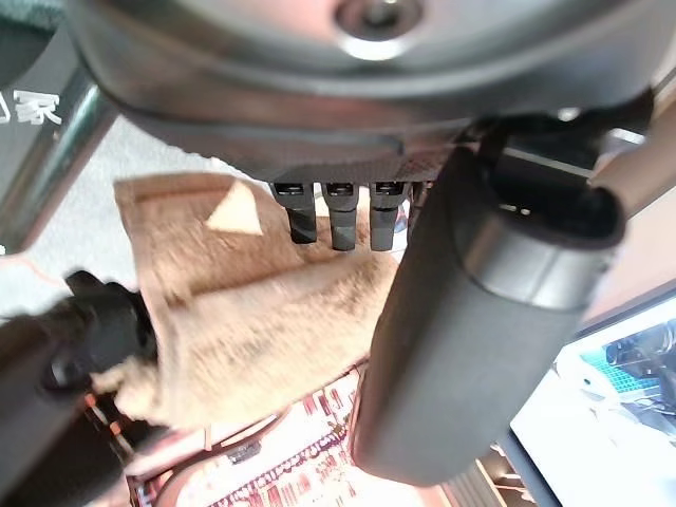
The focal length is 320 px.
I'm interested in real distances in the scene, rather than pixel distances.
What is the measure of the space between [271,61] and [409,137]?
1.01 inches

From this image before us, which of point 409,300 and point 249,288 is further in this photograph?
point 249,288

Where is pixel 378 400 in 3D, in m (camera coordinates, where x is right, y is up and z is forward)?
(0.006, -0.036, 0.085)

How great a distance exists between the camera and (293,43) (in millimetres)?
44

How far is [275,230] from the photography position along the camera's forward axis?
0.189 m

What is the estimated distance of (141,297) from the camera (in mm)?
168

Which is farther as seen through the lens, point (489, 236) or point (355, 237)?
point (355, 237)

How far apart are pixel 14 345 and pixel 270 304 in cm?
10.2

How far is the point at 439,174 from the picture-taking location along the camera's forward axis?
0.204ft

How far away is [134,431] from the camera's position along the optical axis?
178mm

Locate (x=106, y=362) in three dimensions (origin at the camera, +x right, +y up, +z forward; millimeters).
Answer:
(-119, -46, 152)

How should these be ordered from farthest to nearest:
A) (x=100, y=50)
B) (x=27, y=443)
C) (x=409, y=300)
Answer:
(x=27, y=443) > (x=409, y=300) > (x=100, y=50)

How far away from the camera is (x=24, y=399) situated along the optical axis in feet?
0.400

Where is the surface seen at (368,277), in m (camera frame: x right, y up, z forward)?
(0.008, -0.006, 0.193)

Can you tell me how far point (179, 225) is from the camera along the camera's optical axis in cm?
17.0

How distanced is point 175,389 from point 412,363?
14.0cm

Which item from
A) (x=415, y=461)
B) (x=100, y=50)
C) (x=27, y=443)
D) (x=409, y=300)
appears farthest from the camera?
(x=27, y=443)

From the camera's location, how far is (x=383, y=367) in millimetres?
80

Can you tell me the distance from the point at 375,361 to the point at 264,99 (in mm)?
66

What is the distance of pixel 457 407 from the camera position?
2.93 inches

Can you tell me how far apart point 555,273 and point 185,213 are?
177 millimetres

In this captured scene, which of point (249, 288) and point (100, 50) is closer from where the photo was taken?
point (100, 50)

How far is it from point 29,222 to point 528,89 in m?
0.426
